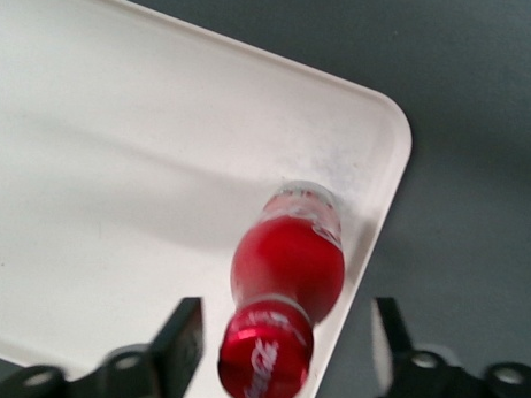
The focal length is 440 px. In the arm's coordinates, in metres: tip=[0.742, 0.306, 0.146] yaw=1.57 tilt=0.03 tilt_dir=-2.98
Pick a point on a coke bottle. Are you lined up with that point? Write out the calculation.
Coke bottle: at (286, 285)
Spot straight below the gripper: (282, 317)
Gap right in the picture ≈ 0.001 m
Gap up in the picture ≈ 0.006 m
Picture right, in the arm's axes = (cos(yaw), sin(yaw)) = (cos(1.57), sin(1.57)) = (0.001, 1.000)
Picture up, in the arm's axes = (-sin(yaw), cos(yaw)) = (-1.000, 0.001)
Move = gap right * picture right + gap up * picture up = 0.001 * (0.001, 1.000) + 0.006 * (-1.000, 0.001) = (-0.006, 0.001) m
Goal = tip + move = (0.742, 0.306) + (-0.006, 0.001) = (0.736, 0.307) m
Distance to move = sqrt((-0.006)^2 + 0.001^2) = 0.006 m
Lined up (within 0.02 m)? 0.006 < 0.02, so yes
